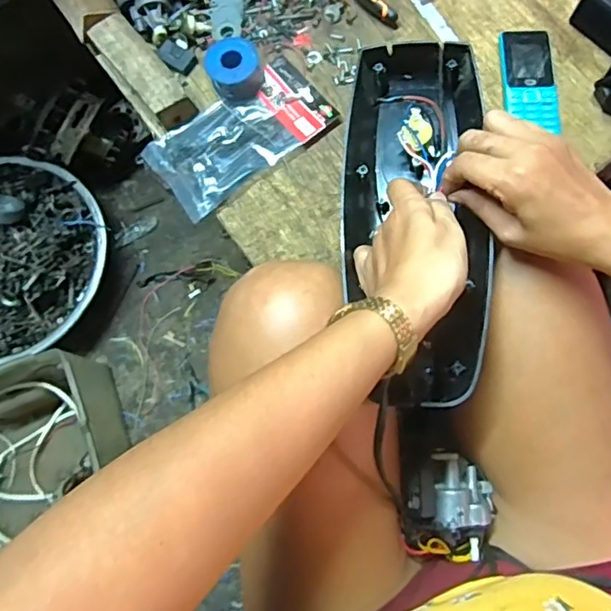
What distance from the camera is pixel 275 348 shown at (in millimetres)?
394

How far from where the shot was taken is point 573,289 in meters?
0.417

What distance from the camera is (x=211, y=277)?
2.984 ft

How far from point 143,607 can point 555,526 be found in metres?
0.329

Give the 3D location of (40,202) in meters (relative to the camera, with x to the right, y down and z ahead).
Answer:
(-0.374, -0.153, 0.847)

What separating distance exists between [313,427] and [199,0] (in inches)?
19.78

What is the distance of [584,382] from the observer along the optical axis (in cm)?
41.5

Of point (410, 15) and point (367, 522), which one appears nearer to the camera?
point (367, 522)

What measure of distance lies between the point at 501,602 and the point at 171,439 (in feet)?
0.859

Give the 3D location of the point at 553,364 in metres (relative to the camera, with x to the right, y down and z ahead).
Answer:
(0.188, 0.044, 0.413)

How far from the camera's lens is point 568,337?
414mm

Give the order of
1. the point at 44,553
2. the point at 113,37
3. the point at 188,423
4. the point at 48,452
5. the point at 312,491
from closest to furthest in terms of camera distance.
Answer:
1. the point at 44,553
2. the point at 188,423
3. the point at 312,491
4. the point at 113,37
5. the point at 48,452

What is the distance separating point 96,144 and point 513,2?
0.623 m

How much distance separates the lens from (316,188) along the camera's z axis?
55.6cm

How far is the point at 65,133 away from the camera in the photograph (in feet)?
2.696

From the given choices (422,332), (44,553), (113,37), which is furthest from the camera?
(113,37)

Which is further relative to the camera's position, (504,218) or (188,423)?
(504,218)

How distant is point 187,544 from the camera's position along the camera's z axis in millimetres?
244

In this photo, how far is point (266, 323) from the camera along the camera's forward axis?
1.320ft

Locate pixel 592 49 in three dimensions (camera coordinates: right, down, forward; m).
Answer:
(0.308, -0.275, 0.545)

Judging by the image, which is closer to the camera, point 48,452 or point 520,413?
point 520,413

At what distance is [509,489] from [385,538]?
10.7 cm

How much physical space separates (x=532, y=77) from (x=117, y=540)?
527 millimetres
